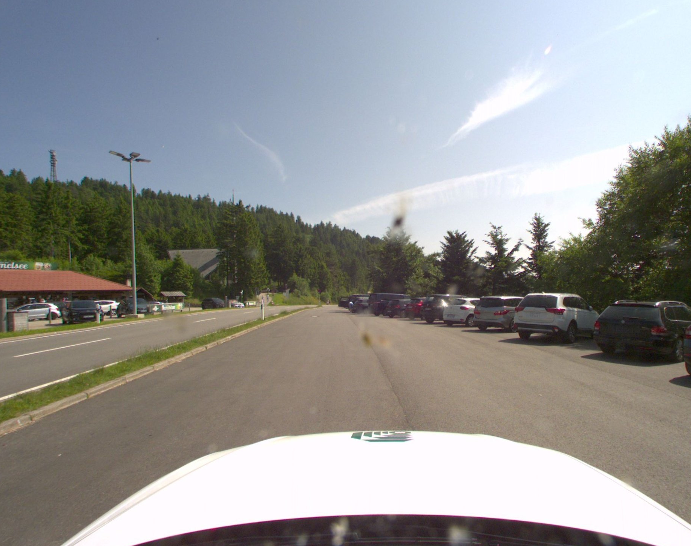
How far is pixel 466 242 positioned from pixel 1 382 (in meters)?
31.4

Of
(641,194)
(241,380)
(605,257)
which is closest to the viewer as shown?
(241,380)

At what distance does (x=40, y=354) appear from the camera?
10626 mm

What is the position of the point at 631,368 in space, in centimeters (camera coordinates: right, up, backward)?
(603, -198, -709)

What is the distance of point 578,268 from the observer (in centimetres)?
1820

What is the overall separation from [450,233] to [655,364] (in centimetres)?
2638

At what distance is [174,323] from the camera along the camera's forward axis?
21528 mm

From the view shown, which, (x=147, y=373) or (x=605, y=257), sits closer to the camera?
(x=147, y=373)

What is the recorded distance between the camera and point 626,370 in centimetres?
681

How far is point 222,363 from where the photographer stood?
8334mm

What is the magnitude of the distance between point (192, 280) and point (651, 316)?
7517 centimetres

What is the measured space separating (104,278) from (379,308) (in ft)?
186

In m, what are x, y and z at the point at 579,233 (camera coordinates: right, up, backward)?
(12.65, 2.07, -18.75)

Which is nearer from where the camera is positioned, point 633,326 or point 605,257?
point 633,326

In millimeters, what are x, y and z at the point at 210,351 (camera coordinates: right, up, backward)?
(-3724, -2178, -10496)

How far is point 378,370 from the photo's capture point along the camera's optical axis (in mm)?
7291

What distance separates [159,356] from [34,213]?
96.8 m

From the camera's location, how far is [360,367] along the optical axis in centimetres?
753

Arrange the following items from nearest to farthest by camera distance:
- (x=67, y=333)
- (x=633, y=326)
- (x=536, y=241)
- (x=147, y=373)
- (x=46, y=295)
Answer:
(x=147, y=373) → (x=633, y=326) → (x=67, y=333) → (x=536, y=241) → (x=46, y=295)

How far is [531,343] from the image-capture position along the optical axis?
36.4 feet

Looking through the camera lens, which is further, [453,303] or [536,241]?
[536,241]

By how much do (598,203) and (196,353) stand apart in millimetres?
19759

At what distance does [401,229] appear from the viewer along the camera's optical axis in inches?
1629
